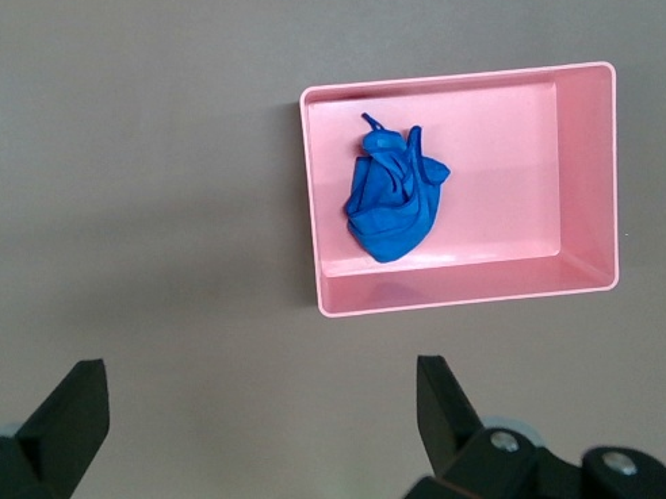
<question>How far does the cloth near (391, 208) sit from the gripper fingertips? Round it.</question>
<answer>Distance is 18 inches.</answer>
